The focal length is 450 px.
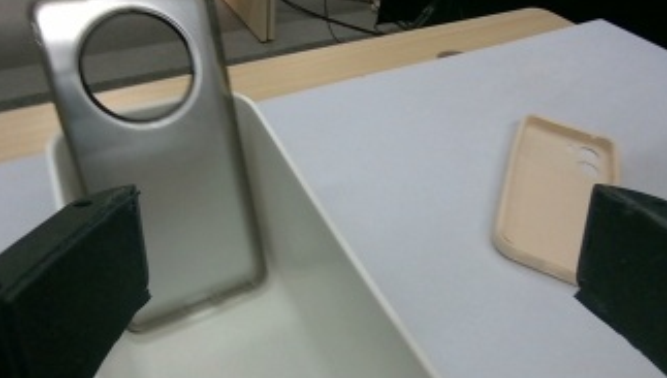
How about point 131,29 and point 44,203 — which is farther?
point 131,29

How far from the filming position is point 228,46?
174.3 cm

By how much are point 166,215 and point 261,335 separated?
0.265 feet

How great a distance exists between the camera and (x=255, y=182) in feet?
0.846

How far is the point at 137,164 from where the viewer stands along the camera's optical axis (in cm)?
21.7

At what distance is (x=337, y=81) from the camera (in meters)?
0.470

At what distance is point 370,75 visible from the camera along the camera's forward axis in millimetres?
445

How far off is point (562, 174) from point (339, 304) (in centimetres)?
25.8

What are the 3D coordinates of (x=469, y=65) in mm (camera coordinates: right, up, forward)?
(148, 135, 482)

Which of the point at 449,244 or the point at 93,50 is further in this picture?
the point at 93,50

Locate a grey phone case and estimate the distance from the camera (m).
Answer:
(164, 145), 0.221 m

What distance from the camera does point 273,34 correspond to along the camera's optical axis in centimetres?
178.0

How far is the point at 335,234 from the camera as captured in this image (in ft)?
0.589

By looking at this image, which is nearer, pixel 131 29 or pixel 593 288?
pixel 593 288

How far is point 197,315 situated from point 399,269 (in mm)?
123

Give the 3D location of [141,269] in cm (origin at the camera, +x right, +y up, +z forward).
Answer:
(-3.9, -1.6, 9.0)

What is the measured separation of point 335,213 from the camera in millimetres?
311

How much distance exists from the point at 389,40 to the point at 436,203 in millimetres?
295
